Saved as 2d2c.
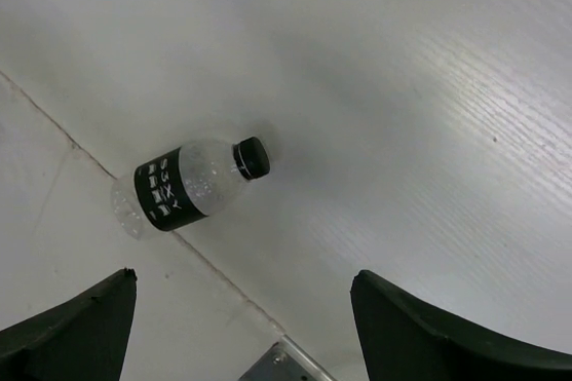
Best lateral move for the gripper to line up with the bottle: left.
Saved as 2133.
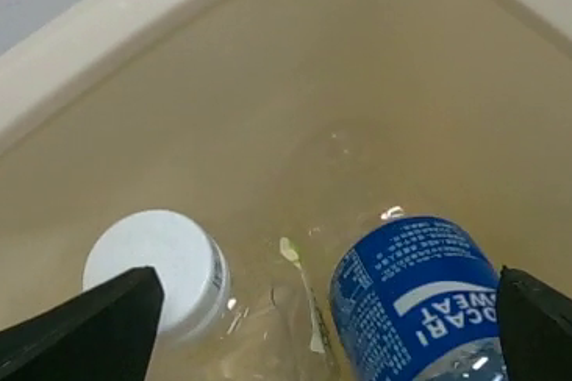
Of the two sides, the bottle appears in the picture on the right.
